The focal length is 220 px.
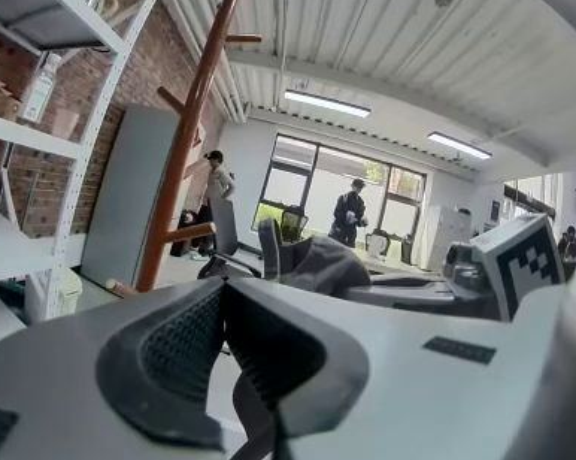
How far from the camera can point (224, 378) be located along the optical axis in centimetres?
130.7

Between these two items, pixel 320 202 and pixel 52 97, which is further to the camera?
pixel 320 202

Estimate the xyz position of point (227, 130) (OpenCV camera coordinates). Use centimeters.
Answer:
(-109.8, -188.1, 389.5)

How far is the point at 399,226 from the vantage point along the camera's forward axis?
4713mm

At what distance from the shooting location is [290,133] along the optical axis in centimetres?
411.4

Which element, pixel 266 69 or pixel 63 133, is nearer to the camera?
pixel 63 133

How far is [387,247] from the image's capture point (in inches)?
165.69

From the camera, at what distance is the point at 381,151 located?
4320 mm

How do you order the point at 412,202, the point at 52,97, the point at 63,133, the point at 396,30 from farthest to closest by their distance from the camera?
the point at 412,202 → the point at 396,30 → the point at 52,97 → the point at 63,133

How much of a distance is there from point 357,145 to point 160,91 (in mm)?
4522

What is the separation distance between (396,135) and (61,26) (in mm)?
4645

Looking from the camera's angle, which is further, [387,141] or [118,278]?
[387,141]

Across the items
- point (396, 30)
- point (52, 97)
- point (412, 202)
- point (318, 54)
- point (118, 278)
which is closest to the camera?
point (52, 97)

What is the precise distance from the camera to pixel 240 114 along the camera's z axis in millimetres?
3501

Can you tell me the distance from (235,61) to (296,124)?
1925mm

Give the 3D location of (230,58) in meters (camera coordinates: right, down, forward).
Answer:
(-0.612, -2.113, 2.215)

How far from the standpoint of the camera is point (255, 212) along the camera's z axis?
4.26 meters

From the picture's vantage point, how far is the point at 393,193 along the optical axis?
4581mm

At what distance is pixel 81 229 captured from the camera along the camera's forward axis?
1.26 metres

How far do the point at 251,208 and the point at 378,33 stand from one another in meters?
3.29

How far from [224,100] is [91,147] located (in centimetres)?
311.8

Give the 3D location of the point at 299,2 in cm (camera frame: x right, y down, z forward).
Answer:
(25.8, -197.8, 142.0)

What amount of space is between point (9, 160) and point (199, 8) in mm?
1964
